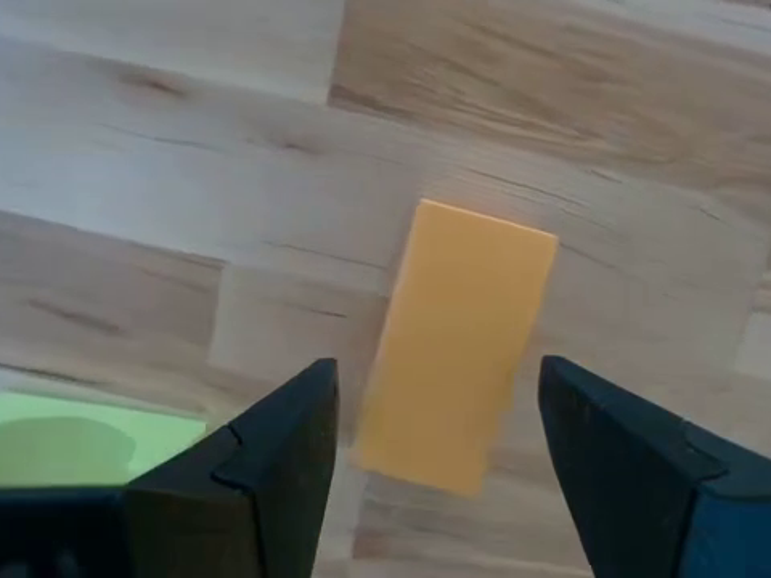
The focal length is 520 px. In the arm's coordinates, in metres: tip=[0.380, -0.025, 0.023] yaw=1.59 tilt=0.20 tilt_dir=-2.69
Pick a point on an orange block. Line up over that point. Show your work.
Orange block: pixel (453, 347)
Where the gripper would land: (447, 368)
Offset right in the image ≈ 0.001 m
Offset up in the image ≈ 0.005 m
Image right, in the arm's axes = (cos(yaw), sin(yaw)) = (cos(1.59), sin(1.59)) = (-0.019, 1.000)
Image up, in the arm's axes = (-sin(yaw), cos(yaw)) = (-1.000, -0.019)
Move = offset right · image right + offset up · image up = 0.001 · (-0.019, 1.000) + 0.005 · (-1.000, -0.019) = (-0.005, 0.001) m
Target = tip + move = (0.380, -0.025) + (-0.005, 0.001) = (0.375, -0.024) m
Distance to move = √((-0.005)² + 0.001²) = 0.005 m
Lined up already (within 0.02 m)? 0.005 < 0.02, so yes
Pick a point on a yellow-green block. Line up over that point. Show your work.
Yellow-green block: pixel (48, 442)
Where the gripper would land: (447, 368)
Offset right in the image ≈ -0.101 m
Offset up in the image ≈ -0.025 m
Image right, in the arm's axes = (cos(yaw), sin(yaw)) = (cos(1.59), sin(1.59)) = (-0.019, 1.000)
Image up, in the arm's axes = (-sin(yaw), cos(yaw)) = (-1.000, -0.019)
Move = offset right · image right + offset up · image up = -0.101 · (-0.019, 1.000) + (-0.025) · (-1.000, -0.019) = (0.027, -0.101) m
Target = tip + move = (0.380, -0.025) + (0.027, -0.101) = (0.407, -0.126) m
Distance to move = √(0.027² + (-0.101)²) = 0.105 m
Lined up already (within 0.02 m)? 0.105 ≥ 0.02, so no
